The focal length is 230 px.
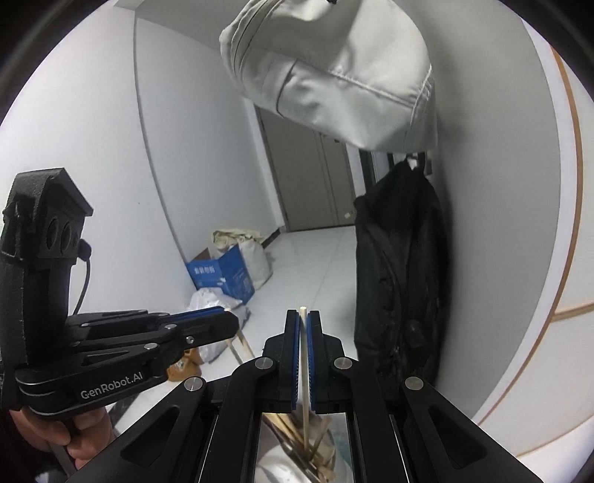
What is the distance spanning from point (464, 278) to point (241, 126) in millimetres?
2328

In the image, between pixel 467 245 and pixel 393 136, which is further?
pixel 467 245

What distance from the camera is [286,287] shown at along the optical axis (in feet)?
5.063

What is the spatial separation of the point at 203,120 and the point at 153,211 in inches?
35.72

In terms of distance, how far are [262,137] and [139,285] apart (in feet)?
6.217

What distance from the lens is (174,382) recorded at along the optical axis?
905mm

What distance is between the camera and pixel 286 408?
67 millimetres

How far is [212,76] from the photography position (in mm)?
1479

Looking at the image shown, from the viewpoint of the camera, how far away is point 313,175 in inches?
88.70

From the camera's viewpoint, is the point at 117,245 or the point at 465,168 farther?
the point at 117,245

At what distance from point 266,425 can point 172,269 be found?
1275 mm

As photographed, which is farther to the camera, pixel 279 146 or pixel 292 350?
pixel 279 146

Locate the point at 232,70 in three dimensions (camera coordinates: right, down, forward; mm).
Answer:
(-72, -189, 166)

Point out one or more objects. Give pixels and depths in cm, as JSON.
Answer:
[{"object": "pale cap", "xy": [334, 74], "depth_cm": 16.1}]

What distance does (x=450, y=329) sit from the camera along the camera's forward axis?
26.9 centimetres

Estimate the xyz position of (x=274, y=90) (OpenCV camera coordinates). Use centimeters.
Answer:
(-2.8, -15.6, 17.1)

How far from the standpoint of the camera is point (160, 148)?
43.67 inches

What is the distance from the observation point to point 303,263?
180.3 centimetres
